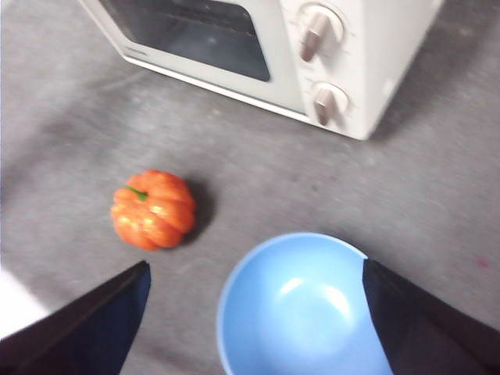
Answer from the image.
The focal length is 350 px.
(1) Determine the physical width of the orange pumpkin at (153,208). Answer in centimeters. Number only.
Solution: 8.3
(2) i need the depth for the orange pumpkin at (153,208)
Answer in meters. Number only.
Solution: 0.344
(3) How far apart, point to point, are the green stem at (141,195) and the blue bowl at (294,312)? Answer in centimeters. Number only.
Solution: 18.2
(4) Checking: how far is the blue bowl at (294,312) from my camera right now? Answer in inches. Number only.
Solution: 12.1
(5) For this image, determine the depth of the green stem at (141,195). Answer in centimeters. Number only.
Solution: 34.9
